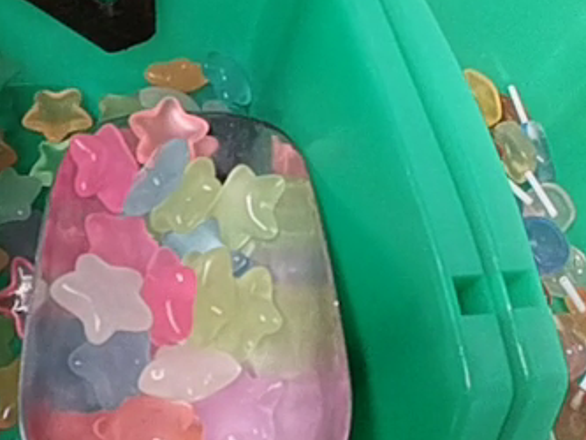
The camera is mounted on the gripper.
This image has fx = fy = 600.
Input: Is the gap between the camera and the spot at pixel (351, 124) smaller than 5.2 centimetres?
Output: no
Input: Is the gap between the camera and the spot at pixel (329, 245) smaller than 20 centimetres?
Output: yes
Input: Is the gap between the camera and the spot at pixel (558, 13) smaller than 48 centimetres?
Output: yes
Input: Is the gap between the camera and the spot at pixel (169, 18) smaller than 10 centimetres?
Output: no
Input: Is the gap between the camera and the spot at pixel (391, 94) smaller than 20 centimetres?
Output: yes
Input: Is the gap between the camera and the spot at pixel (328, 356) smaller than 5 centimetres?
Output: no
